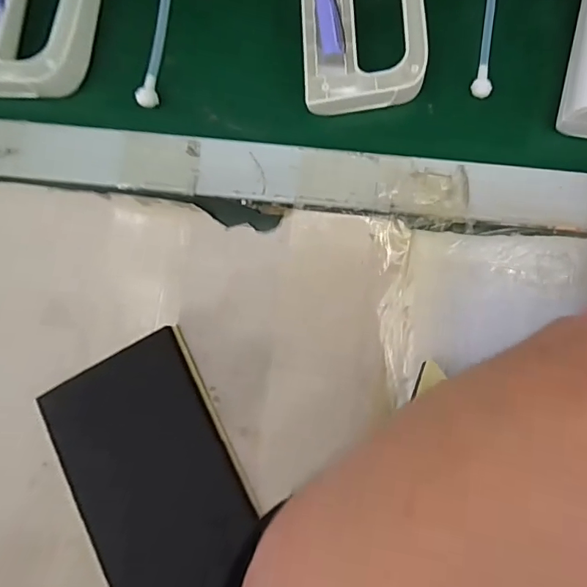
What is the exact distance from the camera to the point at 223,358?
34.4 cm

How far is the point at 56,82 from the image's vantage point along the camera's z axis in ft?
1.203

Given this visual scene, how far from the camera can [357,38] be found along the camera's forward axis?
32.1 cm

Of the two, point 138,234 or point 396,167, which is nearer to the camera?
point 396,167

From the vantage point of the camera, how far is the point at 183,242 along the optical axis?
1.177 feet

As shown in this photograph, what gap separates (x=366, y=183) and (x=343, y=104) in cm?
5.8

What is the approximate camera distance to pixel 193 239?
0.358 meters

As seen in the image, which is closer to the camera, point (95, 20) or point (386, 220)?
point (386, 220)

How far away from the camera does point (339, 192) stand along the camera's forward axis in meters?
0.340

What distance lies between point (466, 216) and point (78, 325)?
0.276 metres

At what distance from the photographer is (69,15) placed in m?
0.357

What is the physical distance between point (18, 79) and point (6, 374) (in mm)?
203

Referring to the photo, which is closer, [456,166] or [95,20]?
[456,166]

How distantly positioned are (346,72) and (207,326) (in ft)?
0.639

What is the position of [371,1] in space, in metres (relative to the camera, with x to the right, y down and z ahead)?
(0.056, -0.208, 0.322)

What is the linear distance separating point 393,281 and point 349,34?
0.174 meters

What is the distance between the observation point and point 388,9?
0.320m

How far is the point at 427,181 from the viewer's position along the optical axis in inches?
12.88

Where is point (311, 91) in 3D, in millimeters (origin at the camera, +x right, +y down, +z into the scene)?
(13, -139, 327)

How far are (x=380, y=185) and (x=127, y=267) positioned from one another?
18.3 centimetres

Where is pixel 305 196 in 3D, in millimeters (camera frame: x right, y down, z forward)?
(11, -70, 344)
